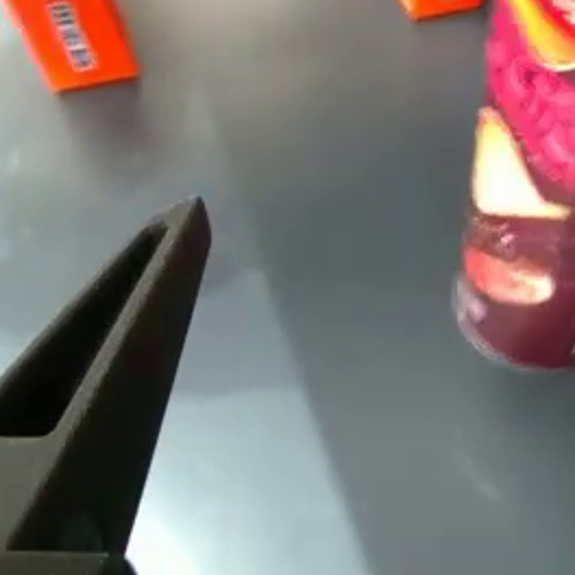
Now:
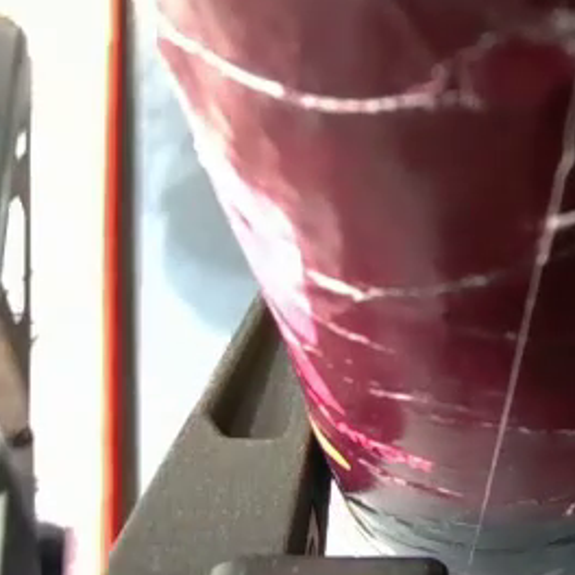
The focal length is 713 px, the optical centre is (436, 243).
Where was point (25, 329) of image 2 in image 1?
out of view
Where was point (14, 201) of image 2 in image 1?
out of view
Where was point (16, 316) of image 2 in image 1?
out of view
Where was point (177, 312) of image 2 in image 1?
out of view
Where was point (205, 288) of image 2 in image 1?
out of view
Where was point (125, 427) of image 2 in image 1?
out of view
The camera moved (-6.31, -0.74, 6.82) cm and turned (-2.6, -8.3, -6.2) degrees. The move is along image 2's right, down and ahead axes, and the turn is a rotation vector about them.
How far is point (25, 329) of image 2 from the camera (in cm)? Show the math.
Match in image 1: out of view, so can't triangulate
Estimated depth ≈ 36.8 cm
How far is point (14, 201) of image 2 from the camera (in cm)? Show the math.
Match in image 1: out of view, so can't triangulate
Estimated depth ≈ 38.9 cm
